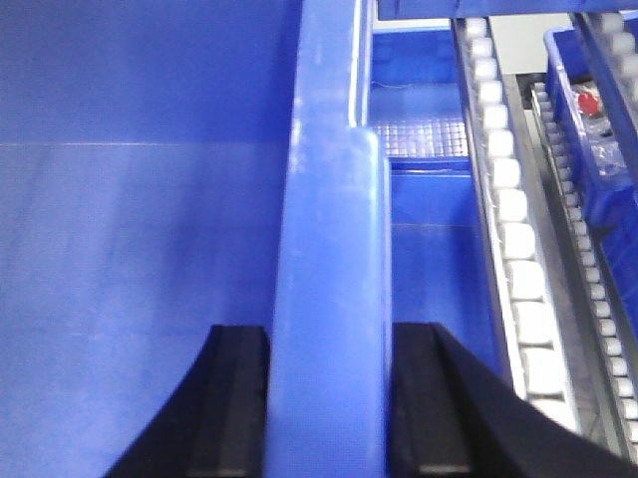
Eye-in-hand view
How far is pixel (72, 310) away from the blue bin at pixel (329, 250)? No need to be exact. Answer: 23 cm
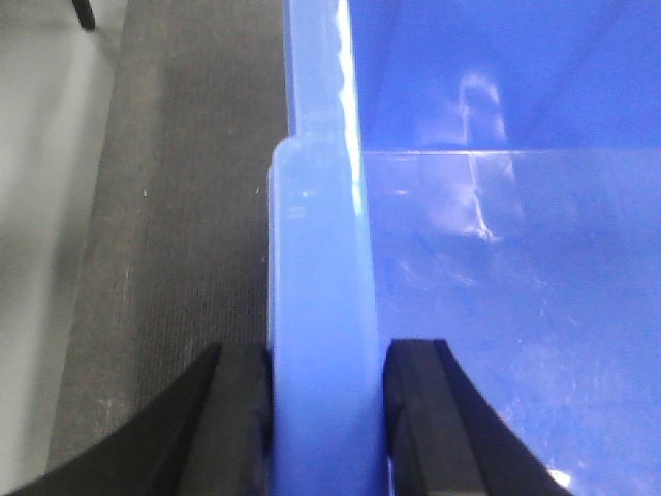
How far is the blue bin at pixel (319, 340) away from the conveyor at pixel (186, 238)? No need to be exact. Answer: 27 cm
